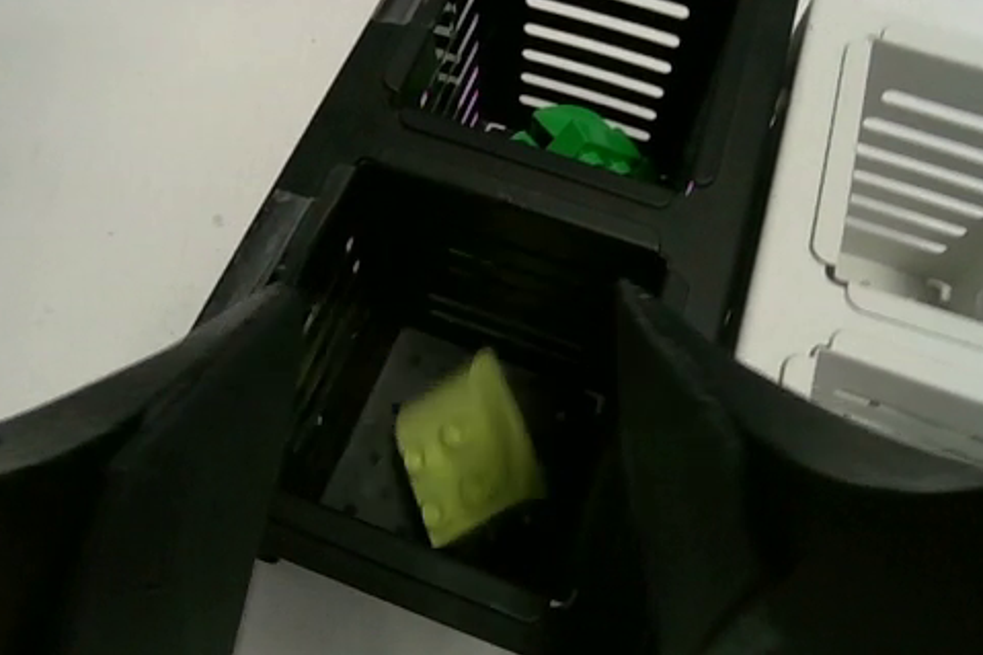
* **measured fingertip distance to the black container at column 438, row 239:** 7 cm
